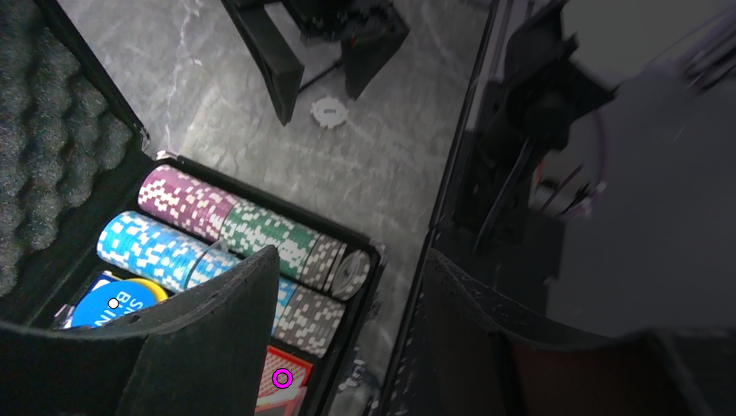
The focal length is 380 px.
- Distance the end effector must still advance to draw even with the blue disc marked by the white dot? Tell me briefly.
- 0.024 meters forward.
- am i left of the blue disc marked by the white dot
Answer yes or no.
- no
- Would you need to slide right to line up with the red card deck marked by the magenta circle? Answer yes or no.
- no
